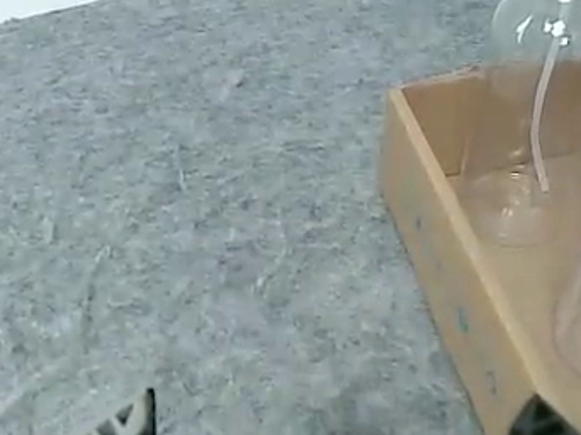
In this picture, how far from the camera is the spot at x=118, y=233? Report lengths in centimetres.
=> approximately 32.8 centimeters
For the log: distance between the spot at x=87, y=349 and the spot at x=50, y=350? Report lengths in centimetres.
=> approximately 1.5 centimeters
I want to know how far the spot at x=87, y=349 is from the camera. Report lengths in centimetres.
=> approximately 28.3 centimeters
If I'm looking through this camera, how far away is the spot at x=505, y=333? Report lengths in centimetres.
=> approximately 21.6 centimeters
